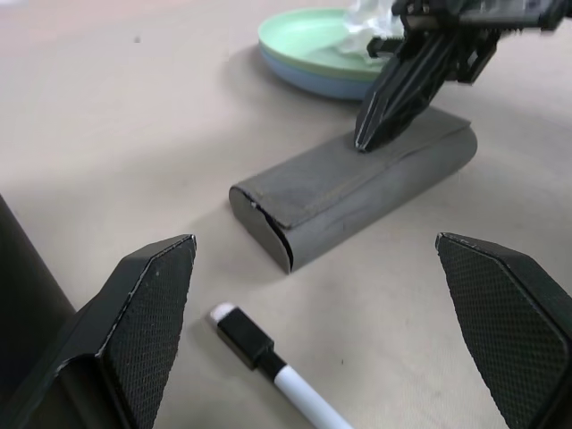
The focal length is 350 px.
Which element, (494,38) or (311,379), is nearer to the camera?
(311,379)

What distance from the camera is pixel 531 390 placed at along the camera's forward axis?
0.064 m

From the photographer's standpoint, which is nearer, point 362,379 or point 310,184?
point 362,379

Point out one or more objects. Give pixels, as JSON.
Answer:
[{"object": "light blue plate", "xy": [307, 82]}]

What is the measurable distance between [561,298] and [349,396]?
0.291 feet

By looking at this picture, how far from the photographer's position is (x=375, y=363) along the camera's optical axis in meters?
0.140

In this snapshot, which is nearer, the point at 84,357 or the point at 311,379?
the point at 84,357

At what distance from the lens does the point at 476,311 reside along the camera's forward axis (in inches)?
3.24

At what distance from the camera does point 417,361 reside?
0.462 ft

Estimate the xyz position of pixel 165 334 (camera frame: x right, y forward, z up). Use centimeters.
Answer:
(-2.7, 7.8, -2.7)

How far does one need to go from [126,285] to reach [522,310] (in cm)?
7.6

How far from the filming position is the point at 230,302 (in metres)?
0.159

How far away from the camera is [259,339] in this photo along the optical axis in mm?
139

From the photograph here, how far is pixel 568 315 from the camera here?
0.061 meters

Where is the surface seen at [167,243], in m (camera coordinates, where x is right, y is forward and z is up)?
(-0.030, 0.090, -0.007)

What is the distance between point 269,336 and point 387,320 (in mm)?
52

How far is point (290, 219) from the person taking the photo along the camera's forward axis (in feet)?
0.548

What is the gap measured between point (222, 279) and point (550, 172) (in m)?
0.216
